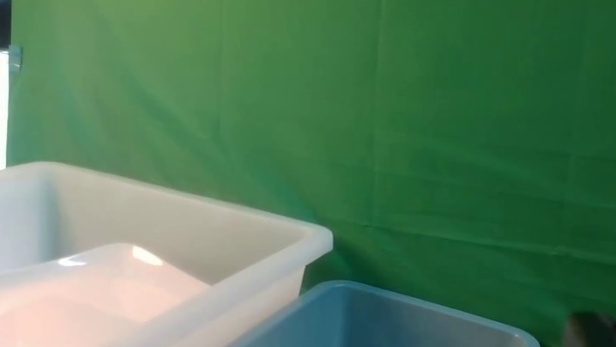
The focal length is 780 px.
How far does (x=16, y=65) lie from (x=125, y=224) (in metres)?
0.254

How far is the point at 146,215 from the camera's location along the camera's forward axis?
88.6cm

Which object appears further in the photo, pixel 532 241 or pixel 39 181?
pixel 39 181

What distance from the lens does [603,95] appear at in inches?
25.30

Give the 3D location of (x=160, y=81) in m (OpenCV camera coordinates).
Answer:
(-0.162, -0.102, 0.884)

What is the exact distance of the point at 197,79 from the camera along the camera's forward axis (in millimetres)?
857

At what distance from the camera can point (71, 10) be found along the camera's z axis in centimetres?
93.1

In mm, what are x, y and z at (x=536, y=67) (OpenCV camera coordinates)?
(201, -94, 667)

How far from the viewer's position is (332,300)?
77.3 centimetres

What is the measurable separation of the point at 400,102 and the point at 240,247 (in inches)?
9.02

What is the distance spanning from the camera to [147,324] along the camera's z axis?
57.1 cm

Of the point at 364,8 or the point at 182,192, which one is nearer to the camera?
the point at 364,8

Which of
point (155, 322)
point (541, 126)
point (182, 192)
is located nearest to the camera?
point (155, 322)

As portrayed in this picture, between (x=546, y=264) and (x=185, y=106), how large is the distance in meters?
0.423

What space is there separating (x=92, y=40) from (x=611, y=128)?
0.587 metres

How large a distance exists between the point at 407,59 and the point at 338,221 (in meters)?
0.183

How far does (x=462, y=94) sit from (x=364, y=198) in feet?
0.488

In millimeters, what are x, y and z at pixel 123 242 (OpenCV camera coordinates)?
(-202, 76, 892)

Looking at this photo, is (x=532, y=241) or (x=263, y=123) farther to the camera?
(x=263, y=123)

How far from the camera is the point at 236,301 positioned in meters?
0.638

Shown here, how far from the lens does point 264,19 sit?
2.631ft

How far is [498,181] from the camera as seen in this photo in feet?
2.307

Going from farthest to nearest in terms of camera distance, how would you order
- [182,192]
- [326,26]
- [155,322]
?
[182,192], [326,26], [155,322]
